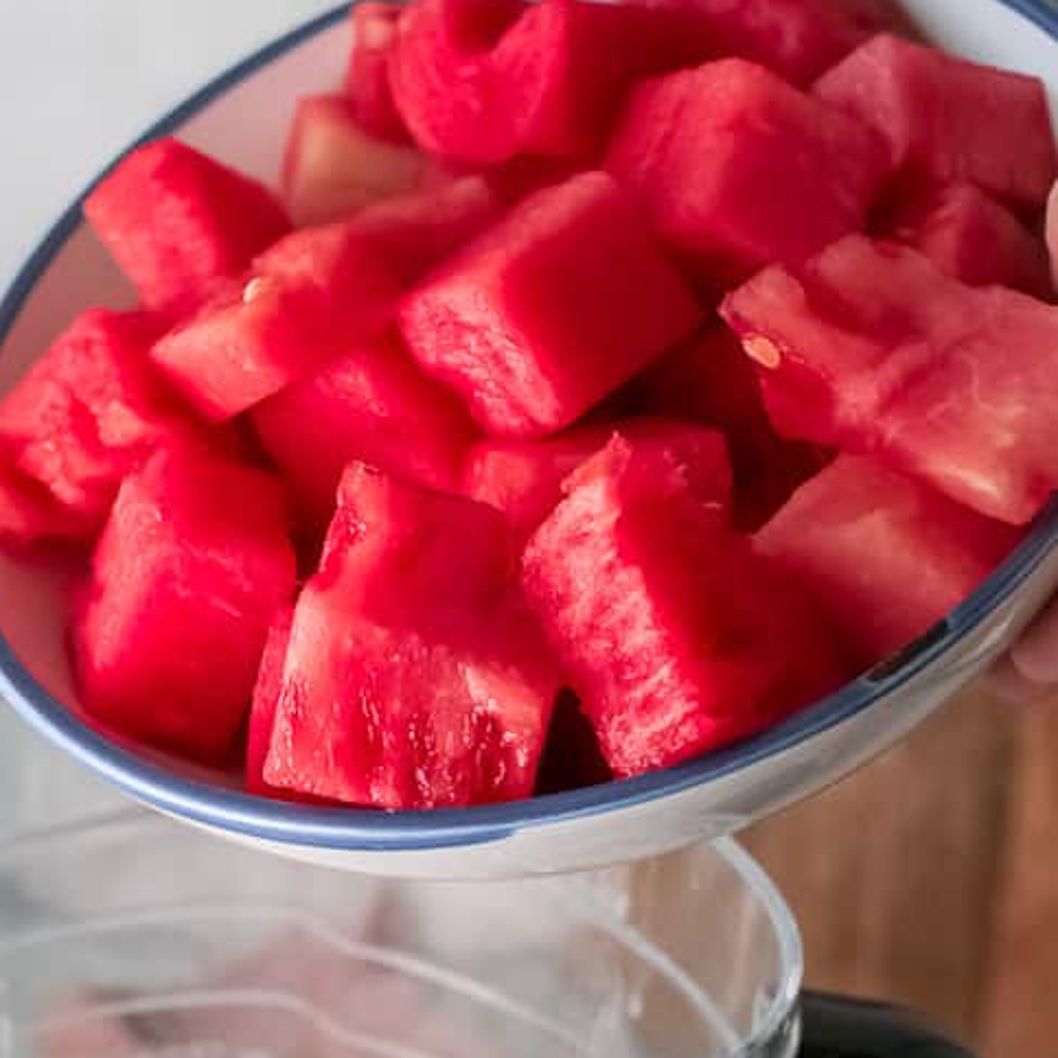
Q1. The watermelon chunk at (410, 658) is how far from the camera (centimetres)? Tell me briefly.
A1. Approximately 54.3 cm.

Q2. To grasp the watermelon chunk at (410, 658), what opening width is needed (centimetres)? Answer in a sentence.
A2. I'd estimate 3.6 cm.

